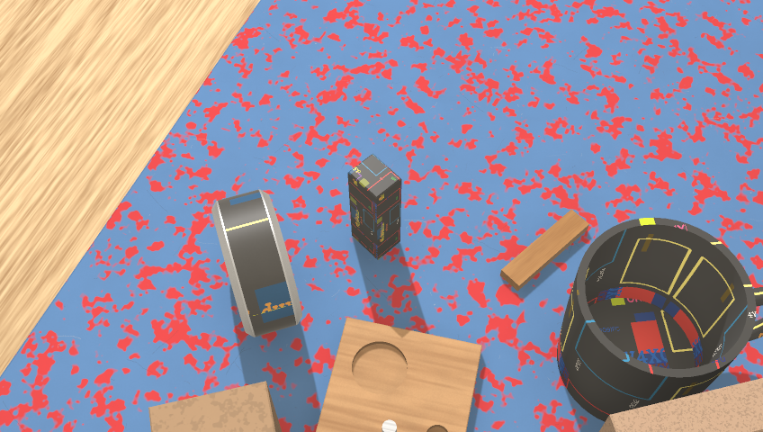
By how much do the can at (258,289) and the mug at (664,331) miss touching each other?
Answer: 153 mm
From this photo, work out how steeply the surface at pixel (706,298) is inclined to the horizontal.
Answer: 88 deg
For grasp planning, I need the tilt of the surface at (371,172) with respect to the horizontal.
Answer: 0 deg
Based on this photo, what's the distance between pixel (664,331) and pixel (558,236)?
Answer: 90 mm
